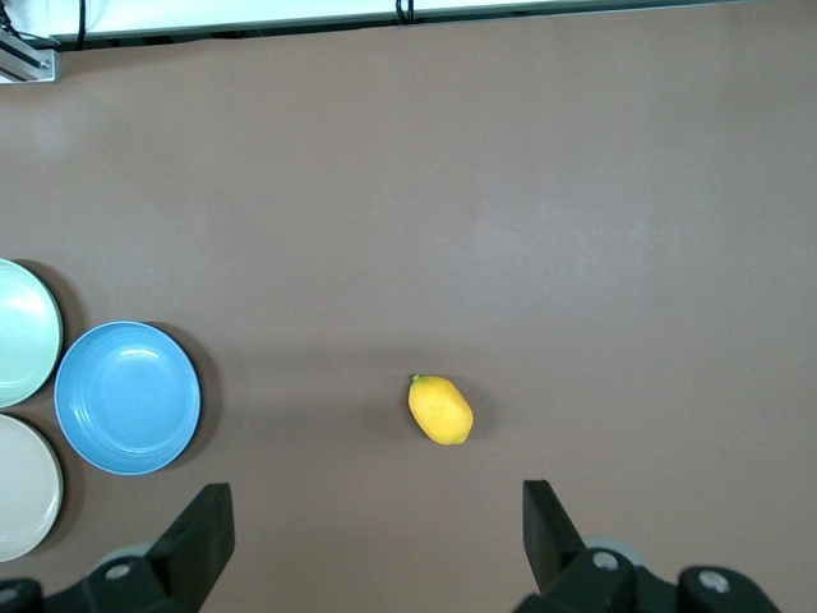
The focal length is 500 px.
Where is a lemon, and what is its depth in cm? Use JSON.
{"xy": [441, 410], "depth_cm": 54.7}
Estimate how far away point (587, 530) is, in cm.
59.1
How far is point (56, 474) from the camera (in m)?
0.643
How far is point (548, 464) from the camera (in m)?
0.593
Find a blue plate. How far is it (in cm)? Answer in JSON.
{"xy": [128, 397], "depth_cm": 64.1}
